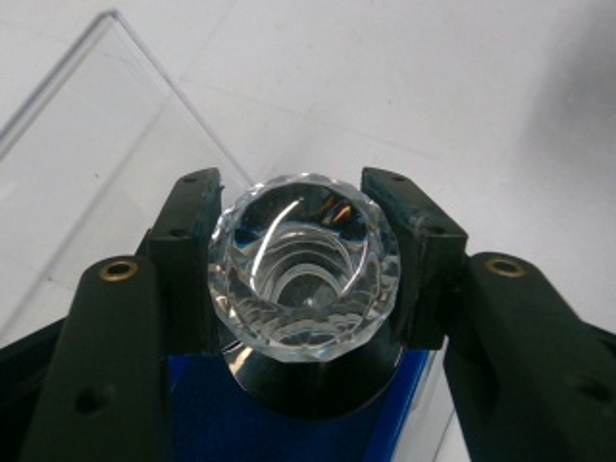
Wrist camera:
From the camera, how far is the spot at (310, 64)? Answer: It's about 21.6 centimetres away.
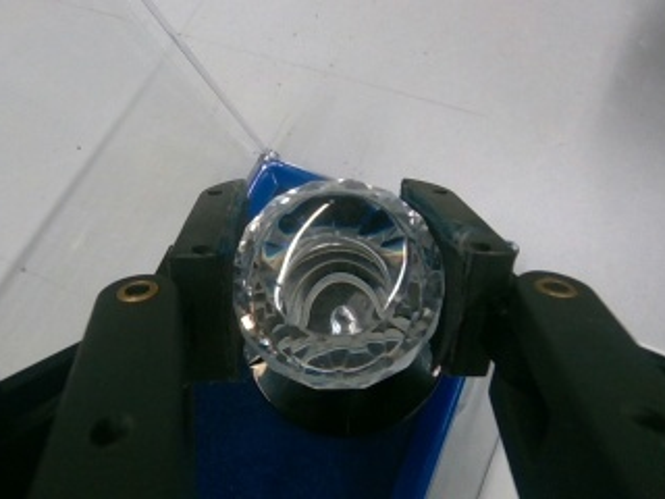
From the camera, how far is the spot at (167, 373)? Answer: It's about 5.9 centimetres away.
